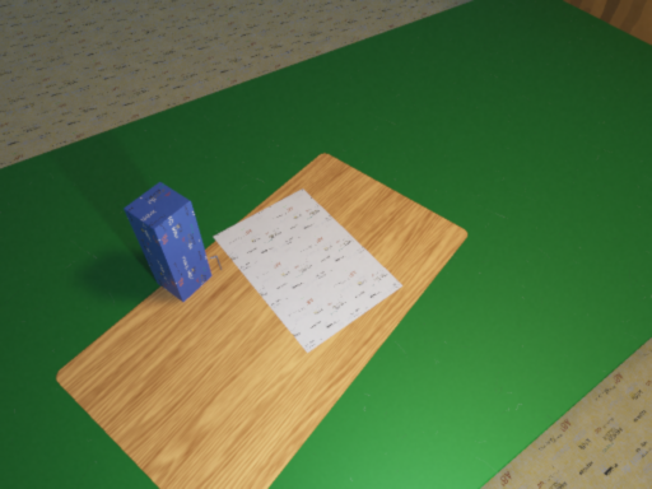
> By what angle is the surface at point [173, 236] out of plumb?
~0°
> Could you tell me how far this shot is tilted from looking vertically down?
~38°
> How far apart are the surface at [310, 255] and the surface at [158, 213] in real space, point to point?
~299 mm
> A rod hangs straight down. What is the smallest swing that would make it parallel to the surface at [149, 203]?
~90°
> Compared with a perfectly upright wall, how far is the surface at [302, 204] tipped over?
~90°
